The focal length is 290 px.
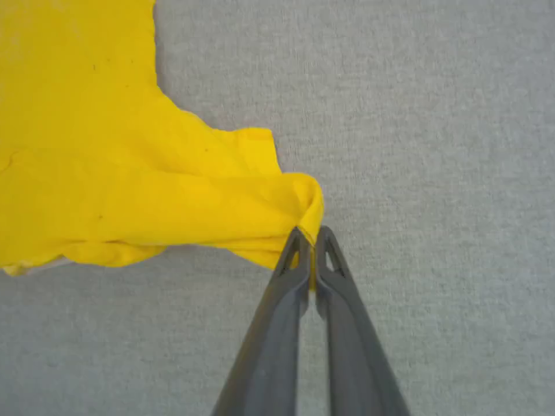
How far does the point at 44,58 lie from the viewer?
0.200 meters

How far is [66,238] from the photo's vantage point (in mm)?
171

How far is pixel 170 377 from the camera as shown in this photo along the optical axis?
159 mm

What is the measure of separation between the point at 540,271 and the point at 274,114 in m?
0.164

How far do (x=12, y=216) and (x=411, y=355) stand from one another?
0.242 metres

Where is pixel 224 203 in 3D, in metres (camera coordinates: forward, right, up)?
(0.150, -0.027, 0.003)

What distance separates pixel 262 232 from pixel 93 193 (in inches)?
4.07

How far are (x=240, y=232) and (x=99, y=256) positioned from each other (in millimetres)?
82

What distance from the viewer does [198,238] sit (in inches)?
6.02

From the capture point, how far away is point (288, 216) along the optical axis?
144 millimetres

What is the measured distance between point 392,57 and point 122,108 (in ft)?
0.540

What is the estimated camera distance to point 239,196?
150 mm

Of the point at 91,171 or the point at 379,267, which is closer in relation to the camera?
the point at 379,267

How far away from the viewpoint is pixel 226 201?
0.150 meters

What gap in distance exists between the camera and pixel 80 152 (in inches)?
7.21

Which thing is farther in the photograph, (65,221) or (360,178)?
(65,221)

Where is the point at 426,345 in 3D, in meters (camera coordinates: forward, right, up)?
(0.137, 0.075, -0.069)

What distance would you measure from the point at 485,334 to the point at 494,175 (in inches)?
3.21

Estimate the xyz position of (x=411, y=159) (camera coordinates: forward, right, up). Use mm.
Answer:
(148, 72, 26)

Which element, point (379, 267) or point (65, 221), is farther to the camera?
point (65, 221)

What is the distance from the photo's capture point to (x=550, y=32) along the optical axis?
0.147 metres
